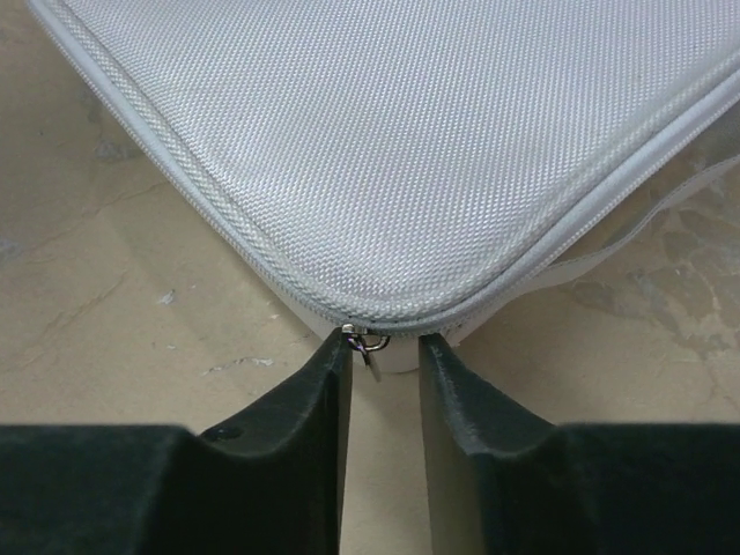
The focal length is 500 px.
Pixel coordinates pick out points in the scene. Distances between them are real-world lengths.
Distance (pixel (x=361, y=407), pixel (x=356, y=382)): 11 mm
camera depth of pixel (x=211, y=319): 227 mm
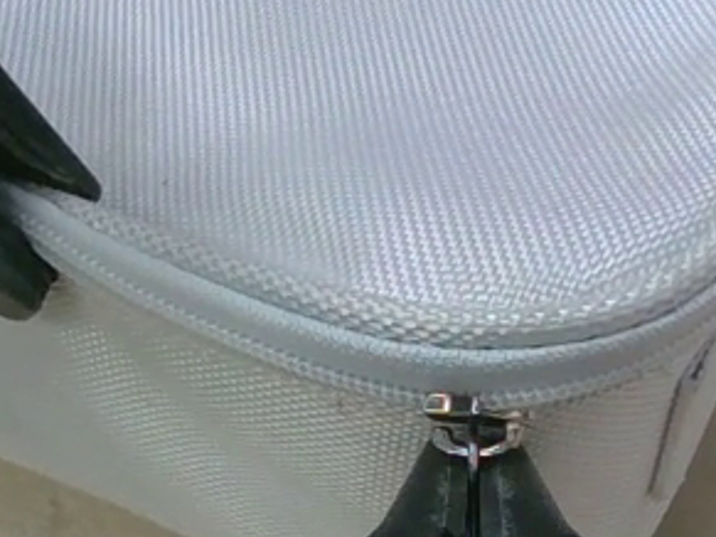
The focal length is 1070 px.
Distance (pixel (x=579, y=456), pixel (x=407, y=518)): 47 mm
camera depth of pixel (x=481, y=254): 134 mm
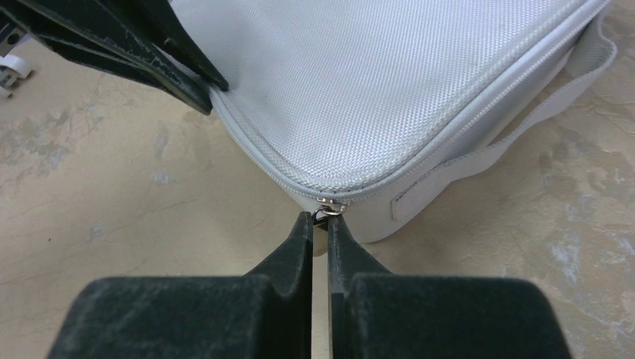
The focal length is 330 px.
Distance (pixel (x=405, y=48), pixel (x=520, y=33)): 49 mm
camera depth of pixel (x=405, y=48): 155 mm
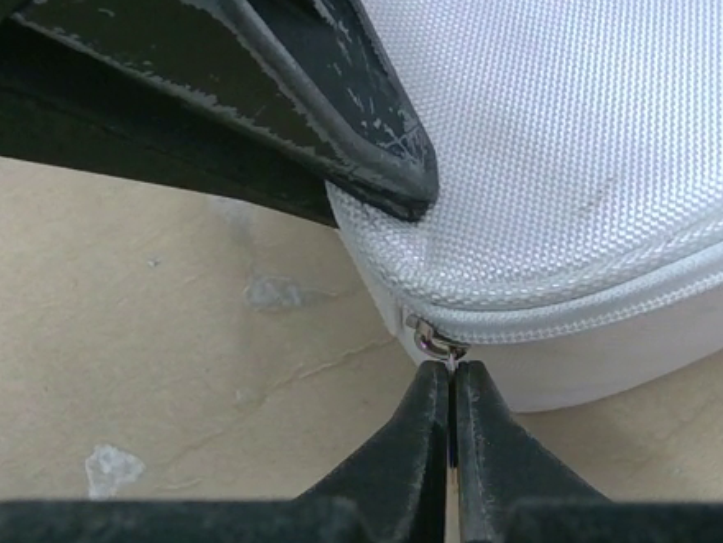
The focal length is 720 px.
Distance (pixel (x=309, y=321), pixel (x=421, y=471)): 141 mm
camera depth of pixel (x=122, y=354): 228 mm
